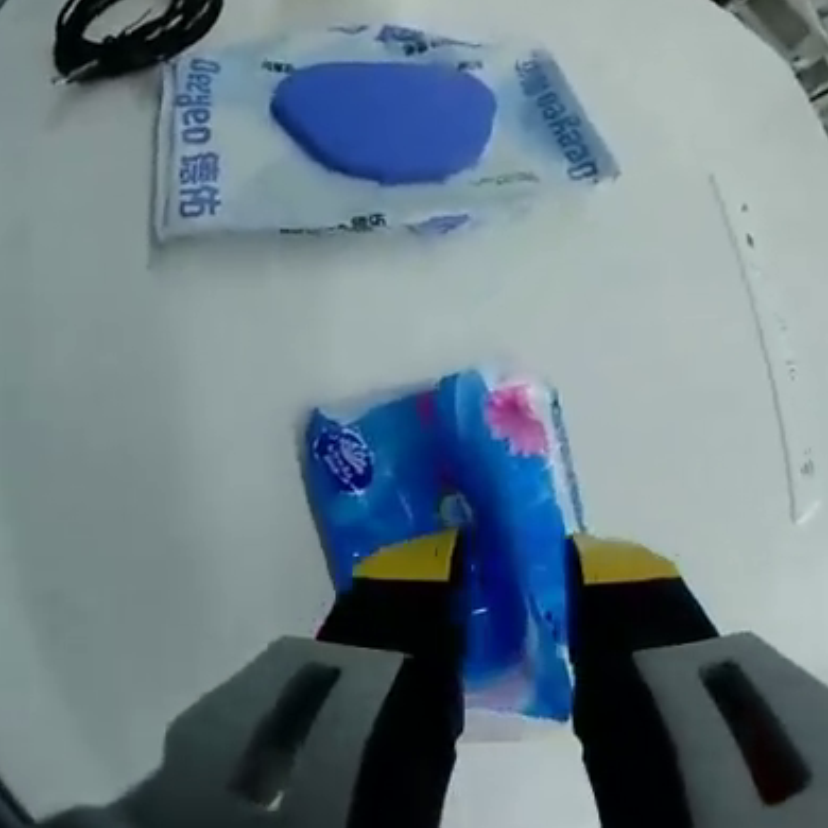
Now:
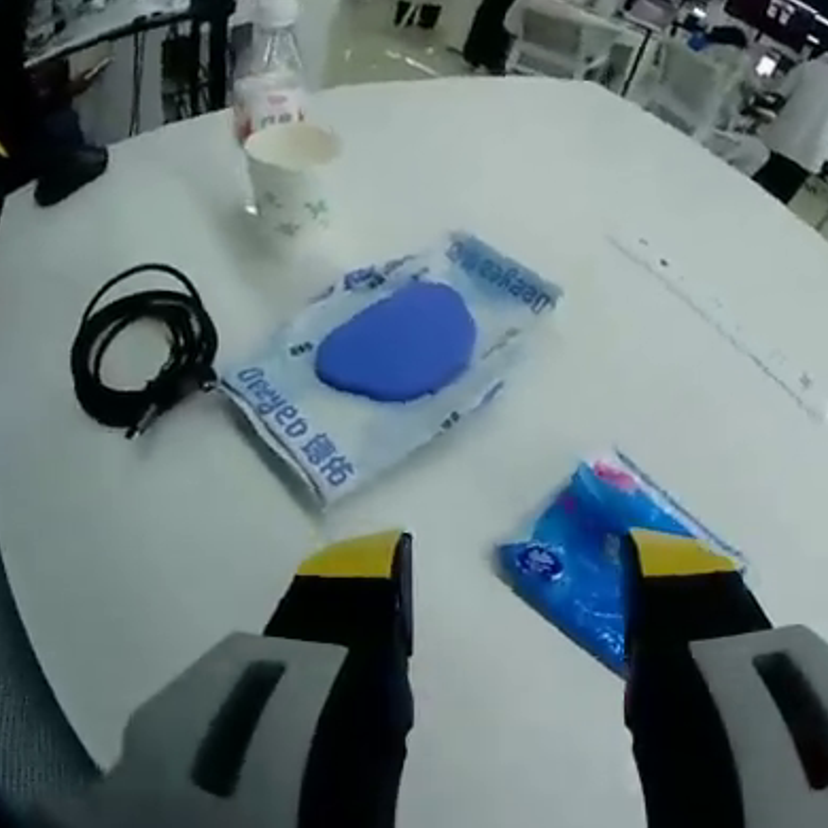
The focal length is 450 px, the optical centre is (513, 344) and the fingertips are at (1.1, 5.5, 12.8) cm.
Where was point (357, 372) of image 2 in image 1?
[313, 116]
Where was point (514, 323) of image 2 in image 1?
[537, 171]
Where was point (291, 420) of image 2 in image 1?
[197, 125]
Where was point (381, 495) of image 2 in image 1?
[232, 260]
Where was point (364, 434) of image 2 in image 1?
[258, 178]
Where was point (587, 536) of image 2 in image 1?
[423, 472]
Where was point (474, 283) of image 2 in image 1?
[523, 106]
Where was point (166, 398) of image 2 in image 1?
[116, 61]
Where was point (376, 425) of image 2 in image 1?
[279, 176]
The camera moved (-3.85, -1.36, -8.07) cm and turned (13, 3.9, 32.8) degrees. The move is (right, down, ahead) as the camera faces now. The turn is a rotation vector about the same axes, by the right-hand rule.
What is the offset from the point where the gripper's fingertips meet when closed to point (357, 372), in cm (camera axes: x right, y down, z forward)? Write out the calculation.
Same point in image 1: (313, 116)
Lens distortion: too large to triangulate
Depth by eye ≈ 24.5 cm
Right of the camera ≈ -8.9 cm
Down from the camera ≈ 1.6 cm
From the fingertips = (right, down, depth) − fingertips = (-8.9, 1.6, 24.5) − (1.1, 5.5, 12.8) = (-10.0, -3.9, 11.7) cm
Between the fingers? no
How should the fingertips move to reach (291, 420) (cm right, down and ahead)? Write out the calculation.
Same point in image 1: (197, 125)
Lens distortion: too large to triangulate
Depth by eye ≈ 20.5 cm
Right of the camera ≈ -11.2 cm
Down from the camera ≈ 3.9 cm
From the fingertips = (right, down, depth) − fingertips = (-11.2, 3.9, 20.5) − (1.1, 5.5, 12.8) = (-12.3, -1.6, 7.7) cm
Between the fingers? no
